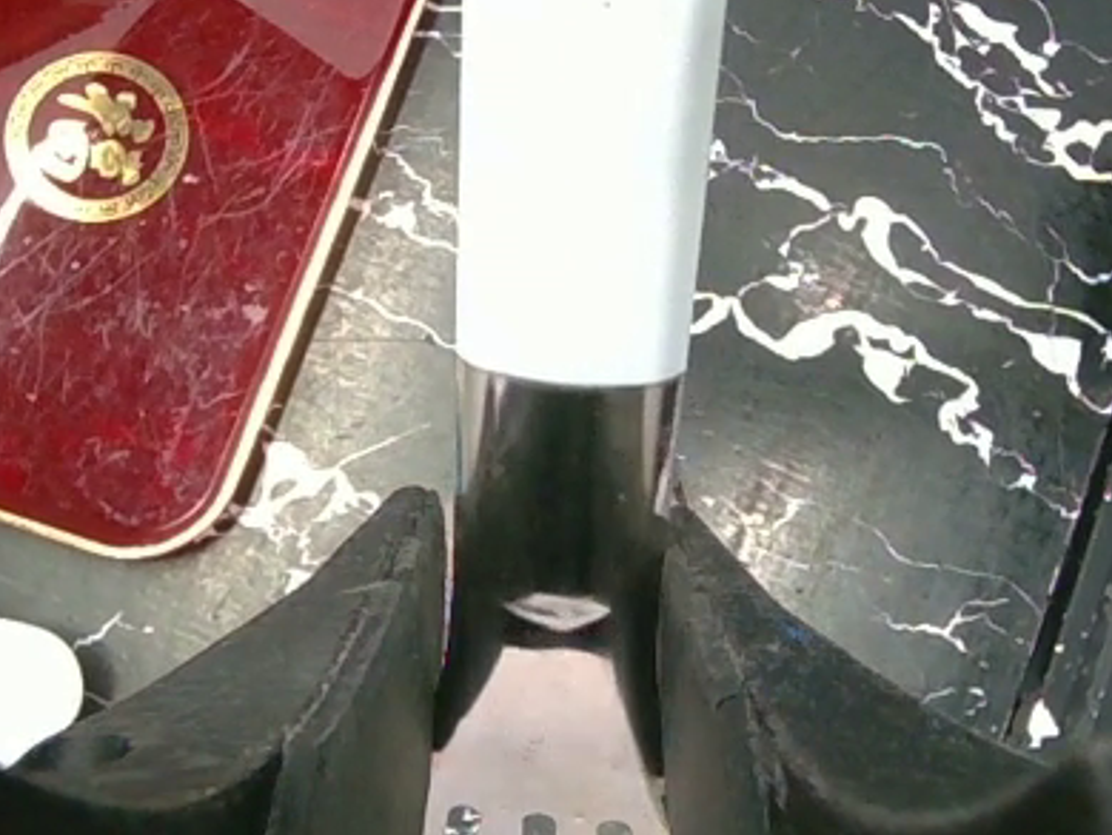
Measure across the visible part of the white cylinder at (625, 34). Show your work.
Actual size ≈ 2.1 cm
Opposite edges: (463, 29), (720, 38)
Size in pixels = √((720 - 463)² + (38 - 29)²) = 257 px
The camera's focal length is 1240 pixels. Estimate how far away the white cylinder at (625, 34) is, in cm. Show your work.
Distance = focal length × actual size / size in pixels = 1240 × 2.1 / 257 = 10.1 cm
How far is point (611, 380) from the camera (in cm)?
11.2
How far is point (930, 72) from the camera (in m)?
0.430
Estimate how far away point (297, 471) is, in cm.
37.8
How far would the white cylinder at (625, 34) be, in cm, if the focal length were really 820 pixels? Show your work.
Distance = focal length × actual size / size in pixels = 820 × 2.1 / 257 = 6.7 cm
